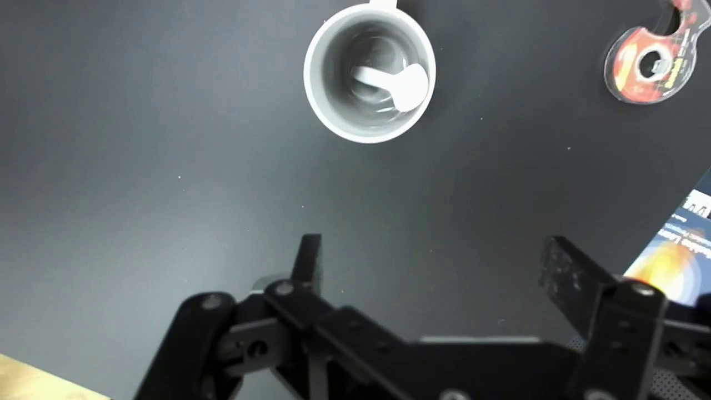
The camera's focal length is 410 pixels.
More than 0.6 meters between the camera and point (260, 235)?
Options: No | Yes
No
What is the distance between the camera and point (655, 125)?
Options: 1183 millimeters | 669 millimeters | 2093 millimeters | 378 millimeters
378 millimeters
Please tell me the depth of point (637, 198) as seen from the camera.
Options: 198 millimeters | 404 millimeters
404 millimeters
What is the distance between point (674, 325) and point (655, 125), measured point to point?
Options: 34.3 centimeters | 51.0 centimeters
34.3 centimeters
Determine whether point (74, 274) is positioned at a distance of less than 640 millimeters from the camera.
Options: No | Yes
Yes
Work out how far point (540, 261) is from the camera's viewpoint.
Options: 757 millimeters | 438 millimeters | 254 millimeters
438 millimeters
